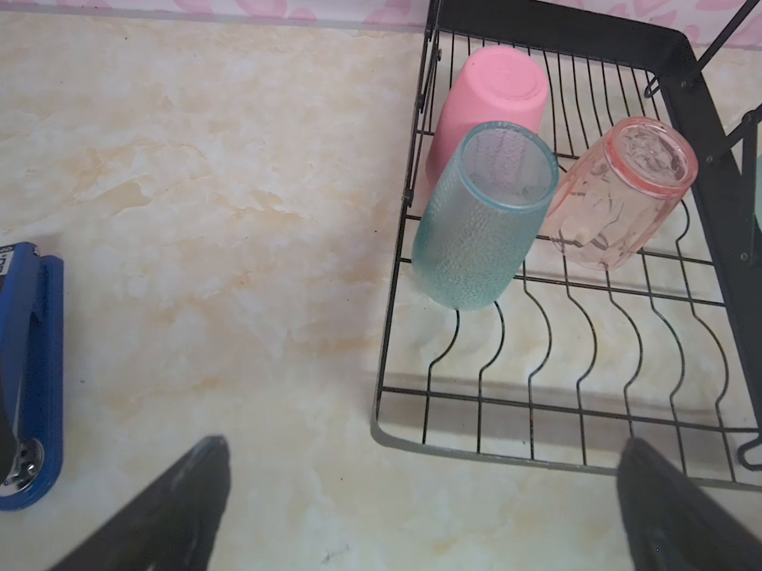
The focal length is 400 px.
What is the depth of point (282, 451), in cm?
26.1
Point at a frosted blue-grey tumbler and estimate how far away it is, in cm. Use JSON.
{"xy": [487, 210], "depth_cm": 20.8}
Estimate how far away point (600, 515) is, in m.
0.27
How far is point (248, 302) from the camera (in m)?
0.30
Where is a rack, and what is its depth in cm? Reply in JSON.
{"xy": [594, 360], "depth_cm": 31.3}
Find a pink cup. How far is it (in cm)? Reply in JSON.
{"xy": [498, 91], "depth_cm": 26.0}
